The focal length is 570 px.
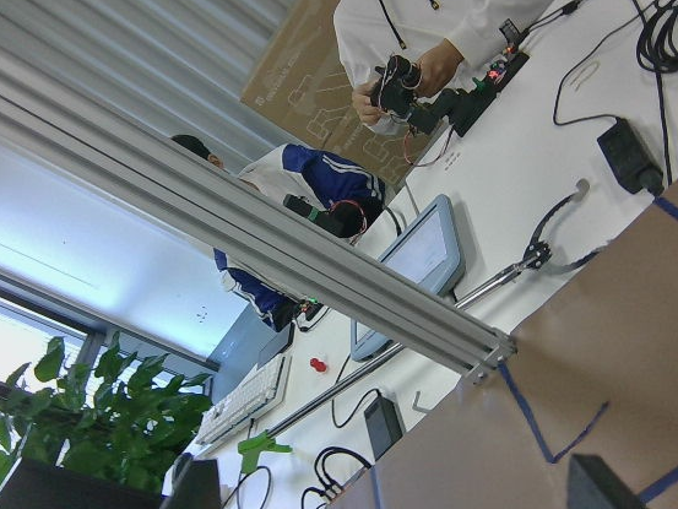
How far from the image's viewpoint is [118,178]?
487 mm

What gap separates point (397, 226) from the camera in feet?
3.920

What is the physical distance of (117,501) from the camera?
1001 mm

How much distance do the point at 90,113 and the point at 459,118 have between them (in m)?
0.847

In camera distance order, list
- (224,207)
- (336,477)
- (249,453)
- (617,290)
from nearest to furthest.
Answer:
(224,207), (617,290), (336,477), (249,453)

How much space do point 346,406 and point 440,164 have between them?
52.6 cm

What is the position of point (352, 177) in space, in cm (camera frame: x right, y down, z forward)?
(3.7, -21.3, 157.4)

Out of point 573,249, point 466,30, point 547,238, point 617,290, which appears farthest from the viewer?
point 466,30

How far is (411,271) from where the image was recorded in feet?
3.319

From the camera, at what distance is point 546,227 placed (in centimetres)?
81.3

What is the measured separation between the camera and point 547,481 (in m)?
0.525

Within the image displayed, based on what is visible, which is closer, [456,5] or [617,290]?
[617,290]

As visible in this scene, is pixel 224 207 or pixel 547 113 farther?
pixel 547 113

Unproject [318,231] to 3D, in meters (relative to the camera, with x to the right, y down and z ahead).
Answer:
(-0.020, -0.022, 0.550)

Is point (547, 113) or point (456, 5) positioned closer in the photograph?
point (547, 113)

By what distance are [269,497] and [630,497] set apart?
3.598 feet

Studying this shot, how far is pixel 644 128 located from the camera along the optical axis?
74.5cm

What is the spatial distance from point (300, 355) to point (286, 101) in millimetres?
1929

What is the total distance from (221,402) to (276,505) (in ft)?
1.648

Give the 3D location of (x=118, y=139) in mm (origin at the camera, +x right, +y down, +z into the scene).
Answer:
(-181, -94, 472)

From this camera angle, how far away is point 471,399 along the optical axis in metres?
0.661

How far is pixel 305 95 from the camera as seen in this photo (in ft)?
9.623

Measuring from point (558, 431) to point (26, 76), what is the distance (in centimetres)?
55.2
